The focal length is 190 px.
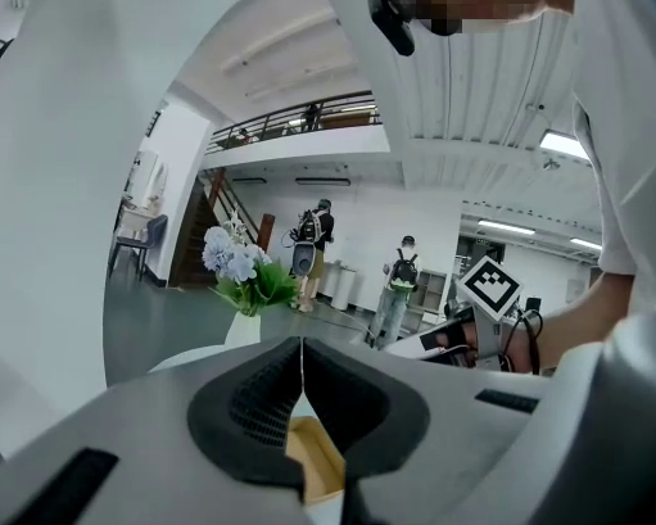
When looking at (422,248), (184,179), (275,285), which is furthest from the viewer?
(422,248)

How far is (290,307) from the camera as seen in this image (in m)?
2.811

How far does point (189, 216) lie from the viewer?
182.1 cm

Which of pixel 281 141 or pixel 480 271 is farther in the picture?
pixel 281 141

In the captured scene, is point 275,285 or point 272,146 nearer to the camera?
point 275,285

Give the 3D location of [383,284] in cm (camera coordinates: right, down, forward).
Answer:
(98.5, 39.4, 345.8)

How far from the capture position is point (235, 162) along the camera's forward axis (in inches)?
139.10

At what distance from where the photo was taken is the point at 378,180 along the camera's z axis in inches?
140.57

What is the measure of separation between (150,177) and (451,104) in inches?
175.83

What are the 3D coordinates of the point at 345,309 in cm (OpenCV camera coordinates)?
(32.6, 84.8, 345.7)

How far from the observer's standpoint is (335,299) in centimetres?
336.1

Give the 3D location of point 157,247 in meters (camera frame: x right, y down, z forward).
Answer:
(-2.002, -0.143, 1.773)

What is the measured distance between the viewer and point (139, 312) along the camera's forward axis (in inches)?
44.45

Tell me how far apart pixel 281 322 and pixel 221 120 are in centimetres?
683.6

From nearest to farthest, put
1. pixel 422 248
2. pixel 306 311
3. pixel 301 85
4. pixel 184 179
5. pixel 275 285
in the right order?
pixel 275 285 → pixel 184 179 → pixel 306 311 → pixel 422 248 → pixel 301 85

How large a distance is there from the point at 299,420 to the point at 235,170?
5.035 metres

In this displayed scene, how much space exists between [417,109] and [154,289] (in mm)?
3511

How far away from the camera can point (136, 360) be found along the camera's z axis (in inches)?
28.67

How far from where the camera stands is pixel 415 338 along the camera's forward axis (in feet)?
0.738

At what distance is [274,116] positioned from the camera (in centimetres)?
539.1

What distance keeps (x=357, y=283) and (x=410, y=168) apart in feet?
7.071

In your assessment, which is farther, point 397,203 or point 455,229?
point 397,203

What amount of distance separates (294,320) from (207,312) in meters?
1.038
